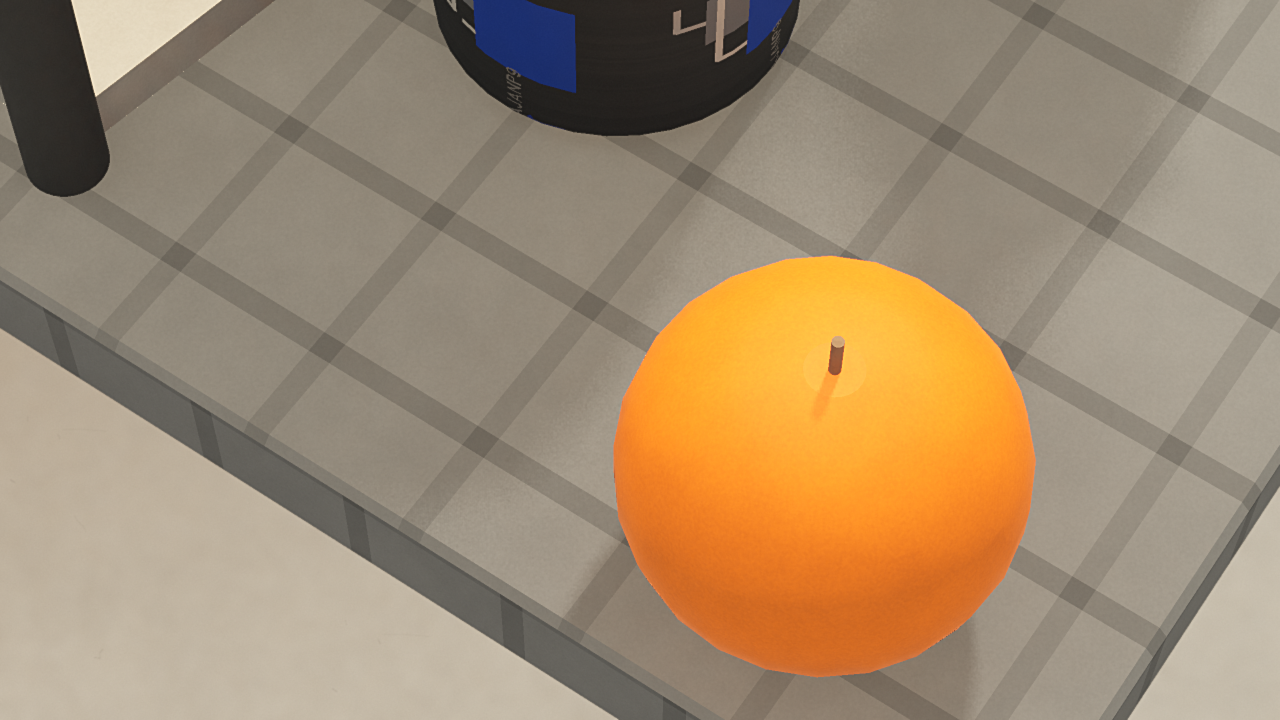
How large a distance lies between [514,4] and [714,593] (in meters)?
0.14

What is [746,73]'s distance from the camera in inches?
26.98

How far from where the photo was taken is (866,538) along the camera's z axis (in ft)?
1.88

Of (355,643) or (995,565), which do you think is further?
(355,643)

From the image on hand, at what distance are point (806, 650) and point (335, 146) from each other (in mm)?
176

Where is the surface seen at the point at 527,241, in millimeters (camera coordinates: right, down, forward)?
(-24, -26, 680)

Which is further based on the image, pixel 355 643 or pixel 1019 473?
pixel 355 643

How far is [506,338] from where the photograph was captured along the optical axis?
667 mm

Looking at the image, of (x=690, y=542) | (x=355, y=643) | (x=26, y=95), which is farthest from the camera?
(x=355, y=643)

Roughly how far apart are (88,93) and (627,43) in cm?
11.5

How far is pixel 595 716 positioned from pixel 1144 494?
988 mm

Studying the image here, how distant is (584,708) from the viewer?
1.62 m

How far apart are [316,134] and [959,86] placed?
144 mm

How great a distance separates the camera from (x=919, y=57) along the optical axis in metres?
0.70

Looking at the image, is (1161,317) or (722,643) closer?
(722,643)

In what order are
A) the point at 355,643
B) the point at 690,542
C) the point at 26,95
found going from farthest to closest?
the point at 355,643
the point at 26,95
the point at 690,542

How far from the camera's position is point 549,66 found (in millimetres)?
668

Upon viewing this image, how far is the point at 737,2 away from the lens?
658 mm

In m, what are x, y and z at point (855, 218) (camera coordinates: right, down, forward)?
(0.047, -0.031, 0.683)

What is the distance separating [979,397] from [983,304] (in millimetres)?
91

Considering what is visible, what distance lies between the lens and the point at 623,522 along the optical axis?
0.60 m

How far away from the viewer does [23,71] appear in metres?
0.64

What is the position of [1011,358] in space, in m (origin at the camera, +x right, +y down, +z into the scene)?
(0.079, 0.000, 0.666)
